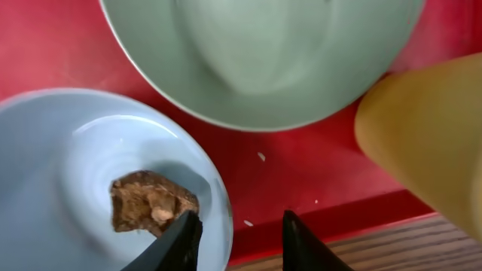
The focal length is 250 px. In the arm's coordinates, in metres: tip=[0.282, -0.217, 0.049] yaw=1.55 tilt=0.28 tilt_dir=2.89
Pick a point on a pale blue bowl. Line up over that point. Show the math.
Pale blue bowl: pixel (68, 150)
Spot straight below the gripper: (233, 174)
Error right in the picture ~ -0.085 m
Error up in the picture ~ 0.019 m
Picture right, in the arm's axes = (cos(yaw), sin(yaw)) = (cos(1.55), sin(1.55)) = (0.021, 1.000)
Picture up, in the arm's axes = (-sin(yaw), cos(yaw)) = (-1.000, 0.021)
Move = error right * picture right + error up * picture up = -0.085 * (0.021, 1.000) + 0.019 * (-1.000, 0.021) = (-0.021, -0.085) m
Target = tip + move = (0.282, -0.217) + (-0.021, -0.085) = (0.261, -0.302) m
Length of the move = sqrt((-0.021)**2 + (-0.085)**2) = 0.088 m
Already lined up (within 0.02 m)? 0.088 >= 0.02, so no
